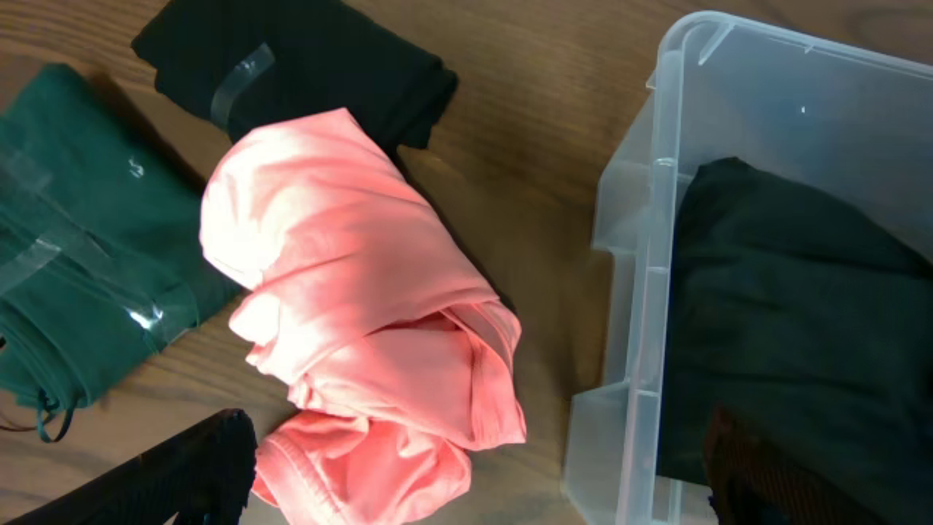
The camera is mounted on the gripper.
**By how much should the gripper move forward to bring its tips level with the pink garment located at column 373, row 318?
[A] 72 millimetres [B] 137 millimetres**
B

**Is the target, the pink garment, left or right of where the fingers are?
[A] left [B] right**
A

